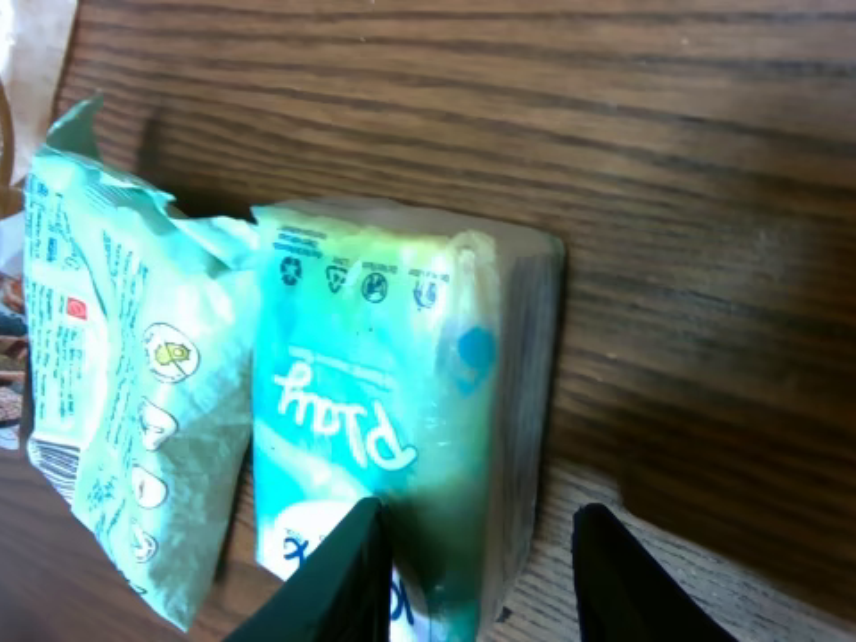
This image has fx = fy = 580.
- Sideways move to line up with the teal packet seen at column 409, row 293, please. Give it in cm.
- left: 1.3 cm
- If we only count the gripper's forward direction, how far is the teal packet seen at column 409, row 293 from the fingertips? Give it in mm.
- approximately 6 mm
